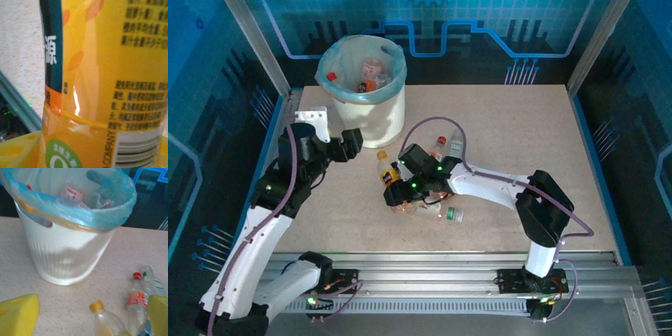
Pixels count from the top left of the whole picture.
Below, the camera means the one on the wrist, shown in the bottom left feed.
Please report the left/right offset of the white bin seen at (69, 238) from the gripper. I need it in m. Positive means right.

-0.044

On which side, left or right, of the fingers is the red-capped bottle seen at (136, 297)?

right

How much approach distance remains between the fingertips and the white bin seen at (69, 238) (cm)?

17.0

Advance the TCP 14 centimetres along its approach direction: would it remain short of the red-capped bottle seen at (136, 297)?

Yes.

